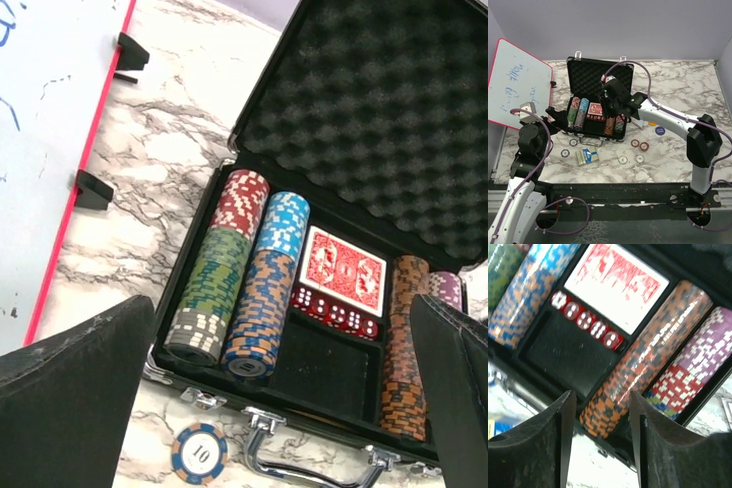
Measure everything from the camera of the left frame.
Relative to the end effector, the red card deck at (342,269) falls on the right.
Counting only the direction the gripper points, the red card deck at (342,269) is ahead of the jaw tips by 17.5 cm.
